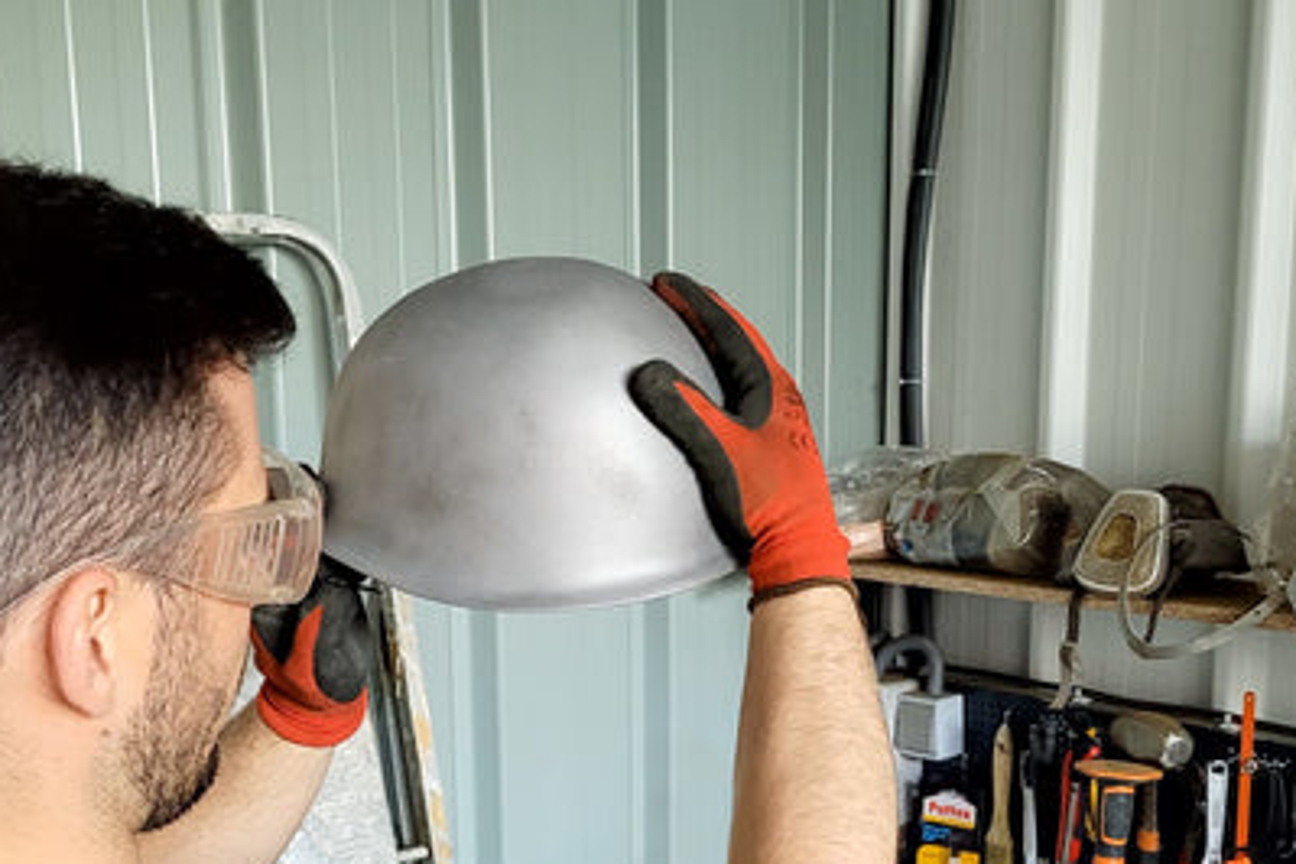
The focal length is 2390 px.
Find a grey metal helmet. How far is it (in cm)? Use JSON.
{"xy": [518, 443], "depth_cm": 142.9}
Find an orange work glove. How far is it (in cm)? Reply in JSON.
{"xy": [748, 449], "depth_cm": 141.4}
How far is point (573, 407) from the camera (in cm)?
142.2
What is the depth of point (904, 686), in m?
2.514
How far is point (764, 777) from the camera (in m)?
1.362
